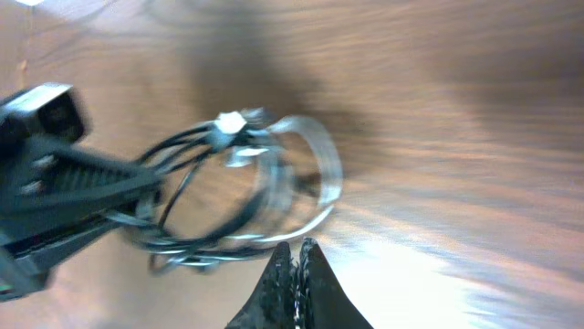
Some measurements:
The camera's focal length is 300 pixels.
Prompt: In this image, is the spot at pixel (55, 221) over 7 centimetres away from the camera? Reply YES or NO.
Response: YES

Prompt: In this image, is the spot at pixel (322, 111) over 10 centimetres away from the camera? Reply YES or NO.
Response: YES

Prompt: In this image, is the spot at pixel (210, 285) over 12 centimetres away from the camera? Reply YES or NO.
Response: YES

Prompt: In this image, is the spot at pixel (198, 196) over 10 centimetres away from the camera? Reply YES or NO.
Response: YES

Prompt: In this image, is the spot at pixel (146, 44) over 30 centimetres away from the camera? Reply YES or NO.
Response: YES

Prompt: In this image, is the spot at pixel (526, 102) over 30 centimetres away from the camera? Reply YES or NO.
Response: NO

